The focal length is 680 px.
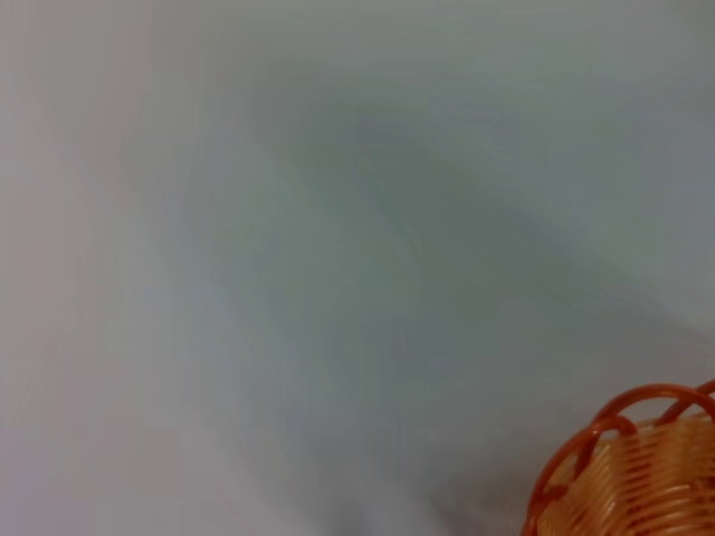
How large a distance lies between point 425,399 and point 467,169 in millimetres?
91

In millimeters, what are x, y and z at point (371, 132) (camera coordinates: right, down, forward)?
(8, -54, 263)

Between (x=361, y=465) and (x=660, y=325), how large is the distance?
112 millimetres

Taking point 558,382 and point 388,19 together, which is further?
point 388,19

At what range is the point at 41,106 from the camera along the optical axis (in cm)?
25.8

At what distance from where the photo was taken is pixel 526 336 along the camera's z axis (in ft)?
0.756

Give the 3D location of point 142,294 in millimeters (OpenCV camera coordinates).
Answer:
(-69, 8, 229)

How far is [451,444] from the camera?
21.4 centimetres

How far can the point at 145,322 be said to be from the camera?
225mm

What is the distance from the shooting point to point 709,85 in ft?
0.907

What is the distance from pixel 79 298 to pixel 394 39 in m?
0.159

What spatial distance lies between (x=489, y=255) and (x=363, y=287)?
47 millimetres

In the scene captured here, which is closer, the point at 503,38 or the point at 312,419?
the point at 312,419

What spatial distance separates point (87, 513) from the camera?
0.203 metres

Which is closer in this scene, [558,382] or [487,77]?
[558,382]

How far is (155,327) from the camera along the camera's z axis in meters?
0.224

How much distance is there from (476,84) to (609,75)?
0.178 ft

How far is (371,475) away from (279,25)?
0.182 meters

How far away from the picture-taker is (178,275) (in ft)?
0.760

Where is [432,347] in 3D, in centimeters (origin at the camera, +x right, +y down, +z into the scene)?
(2.8, 2.6, 22.8)

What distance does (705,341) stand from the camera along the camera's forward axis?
232 mm
